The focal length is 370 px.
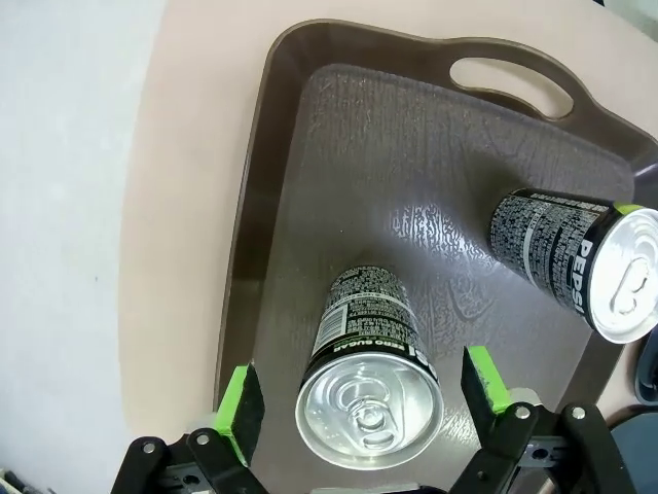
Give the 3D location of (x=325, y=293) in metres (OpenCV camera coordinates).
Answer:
(-0.002, 0.026, 0.235)

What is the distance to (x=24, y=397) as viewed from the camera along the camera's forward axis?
294 millimetres

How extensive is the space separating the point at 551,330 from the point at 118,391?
0.353 m

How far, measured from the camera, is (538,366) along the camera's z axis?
24.2cm

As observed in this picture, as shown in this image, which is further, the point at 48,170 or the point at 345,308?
the point at 48,170

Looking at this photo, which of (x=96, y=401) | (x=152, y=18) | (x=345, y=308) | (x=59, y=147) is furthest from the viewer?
(x=96, y=401)

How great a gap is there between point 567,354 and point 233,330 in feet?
0.803

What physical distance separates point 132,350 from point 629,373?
429mm

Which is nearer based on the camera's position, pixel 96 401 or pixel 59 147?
pixel 59 147

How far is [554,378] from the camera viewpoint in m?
0.244

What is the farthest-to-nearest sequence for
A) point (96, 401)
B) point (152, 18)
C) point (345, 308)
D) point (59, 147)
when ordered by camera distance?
point (96, 401) → point (59, 147) → point (152, 18) → point (345, 308)

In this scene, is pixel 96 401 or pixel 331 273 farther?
pixel 96 401

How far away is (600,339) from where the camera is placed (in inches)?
9.05

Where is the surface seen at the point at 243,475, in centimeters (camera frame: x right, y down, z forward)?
(-2.1, 5.4, 7.8)

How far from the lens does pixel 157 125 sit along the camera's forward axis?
0.718 ft

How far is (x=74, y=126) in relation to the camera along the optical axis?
8.71 inches

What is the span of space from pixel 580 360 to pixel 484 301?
0.363 ft

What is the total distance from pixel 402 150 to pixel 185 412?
0.840 feet

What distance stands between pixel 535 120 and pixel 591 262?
0.451 feet

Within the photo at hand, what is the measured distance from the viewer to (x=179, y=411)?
27.1 cm

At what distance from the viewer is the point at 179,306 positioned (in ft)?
0.813

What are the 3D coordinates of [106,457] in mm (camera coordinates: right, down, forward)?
(-234, 215, 299)

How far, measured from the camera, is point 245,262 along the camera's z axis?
0.707 ft
